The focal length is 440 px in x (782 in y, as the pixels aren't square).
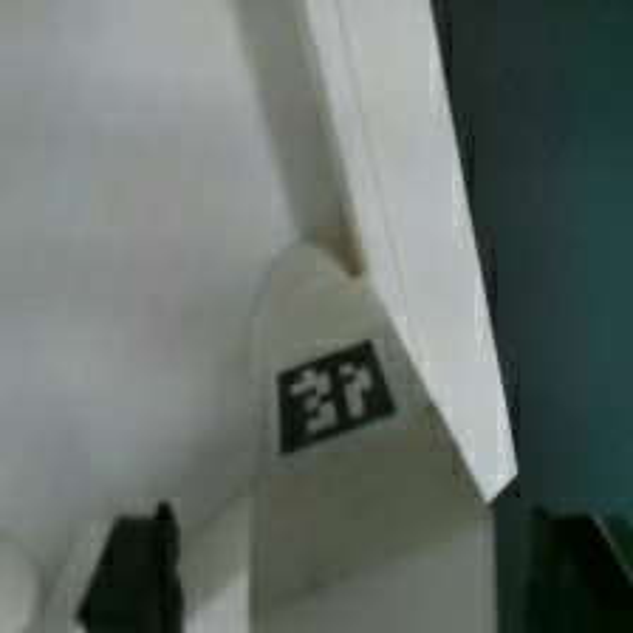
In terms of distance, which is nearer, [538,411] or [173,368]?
[173,368]

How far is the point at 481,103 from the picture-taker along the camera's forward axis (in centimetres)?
14.3

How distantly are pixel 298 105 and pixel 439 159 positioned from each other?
0.139 feet

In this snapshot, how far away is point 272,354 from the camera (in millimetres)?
100

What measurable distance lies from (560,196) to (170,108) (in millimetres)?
127

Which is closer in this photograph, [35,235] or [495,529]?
[35,235]

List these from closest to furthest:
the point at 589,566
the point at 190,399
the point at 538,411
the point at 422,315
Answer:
the point at 589,566, the point at 422,315, the point at 190,399, the point at 538,411

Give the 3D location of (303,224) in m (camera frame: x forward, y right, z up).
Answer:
(0.137, -0.005, 0.015)

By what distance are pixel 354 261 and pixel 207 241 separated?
0.044 meters

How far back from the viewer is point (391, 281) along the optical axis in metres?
0.118

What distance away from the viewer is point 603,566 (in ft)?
0.236

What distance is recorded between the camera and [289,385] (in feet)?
0.294

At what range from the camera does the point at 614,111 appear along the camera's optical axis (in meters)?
0.149

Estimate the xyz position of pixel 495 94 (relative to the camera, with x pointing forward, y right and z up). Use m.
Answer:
(0.143, 0.056, 0.039)

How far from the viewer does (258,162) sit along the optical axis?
0.433 ft

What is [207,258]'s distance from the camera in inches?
5.30

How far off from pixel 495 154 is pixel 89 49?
0.123 m

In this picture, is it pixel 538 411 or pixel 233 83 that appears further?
pixel 538 411

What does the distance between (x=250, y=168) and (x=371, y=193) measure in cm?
3.9

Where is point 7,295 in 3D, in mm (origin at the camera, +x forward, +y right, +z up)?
(128, -90, 3)

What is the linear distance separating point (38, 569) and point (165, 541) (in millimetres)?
92

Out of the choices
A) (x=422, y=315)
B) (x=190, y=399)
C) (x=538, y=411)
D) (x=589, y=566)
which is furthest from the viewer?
(x=538, y=411)

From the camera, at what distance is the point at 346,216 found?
12.1cm
